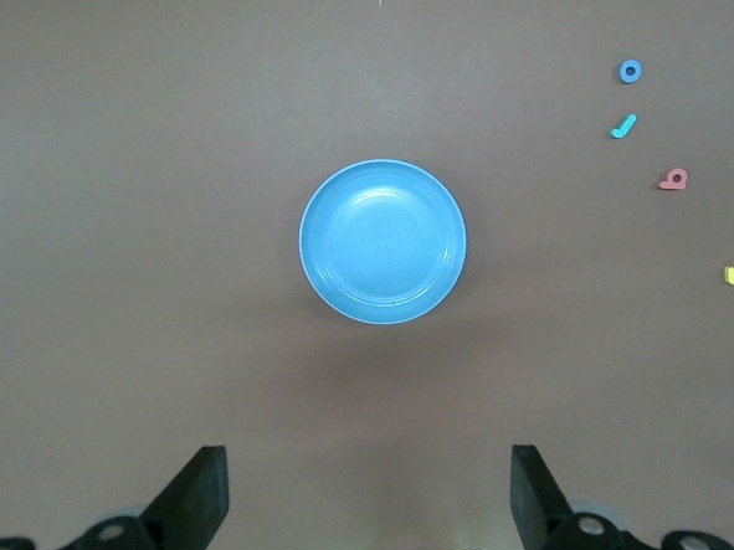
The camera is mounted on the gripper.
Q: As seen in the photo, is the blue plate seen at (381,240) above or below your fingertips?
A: above
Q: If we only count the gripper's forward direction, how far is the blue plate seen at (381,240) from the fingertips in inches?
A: ~16.9 inches
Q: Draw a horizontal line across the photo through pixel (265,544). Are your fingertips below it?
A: no
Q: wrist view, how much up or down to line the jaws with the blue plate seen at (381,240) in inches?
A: 2.6 inches up
